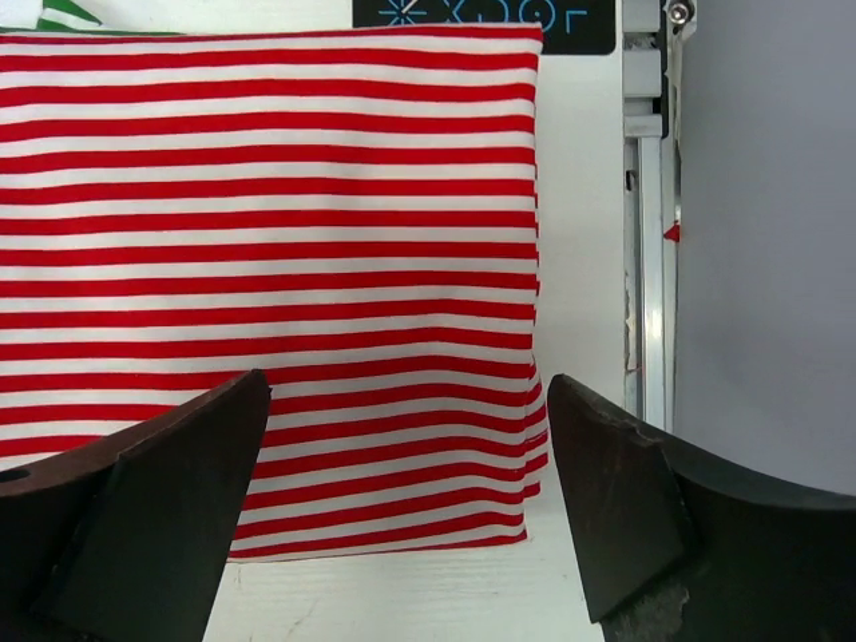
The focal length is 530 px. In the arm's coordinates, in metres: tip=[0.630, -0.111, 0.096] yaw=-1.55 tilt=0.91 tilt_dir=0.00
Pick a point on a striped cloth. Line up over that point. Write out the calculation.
Striped cloth: at (304, 207)
Spot straight below the gripper: (408, 375)
Error right in the picture ≈ -0.040 m
Error up in the picture ≈ 0.063 m
Picture right, in the arm's axes = (cos(yaw), sin(yaw)) = (cos(-1.55), sin(-1.55)) = (0.021, -1.000)
Picture up, in the arm's axes = (-sin(yaw), cos(yaw)) = (1.000, 0.021)
Move = error right · picture right + error up · picture up = -0.040 · (0.021, -1.000) + 0.063 · (1.000, 0.021) = (0.062, 0.041) m
Target = tip + move = (0.630, -0.111) + (0.062, 0.041) = (0.692, -0.070) m
Length of the move = √(0.062² + 0.041²) = 0.074 m
Lined up before the move (within 0.02 m)? 0.074 ≥ 0.02, so no
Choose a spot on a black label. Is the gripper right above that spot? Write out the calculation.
Black label: at (578, 26)
Spot straight below the gripper: (408, 375)
Error right in the picture ≈ 0.071 m
Error up in the picture ≈ 0.148 m
Picture right, in the arm's axes = (cos(yaw), sin(yaw)) = (cos(-1.55), sin(-1.55)) = (0.021, -1.000)
Picture up, in the arm's axes = (-sin(yaw), cos(yaw)) = (1.000, 0.021)
Move = error right · picture right + error up · picture up = 0.071 · (0.021, -1.000) + 0.148 · (1.000, 0.021) = (0.149, -0.068) m
Target = tip + move = (0.630, -0.111) + (0.149, -0.068) = (0.779, -0.179) m
Length of the move = √(0.149² + (-0.068)²) = 0.164 m
Lined up (within 0.02 m)? 0.164 ≥ 0.02, so no
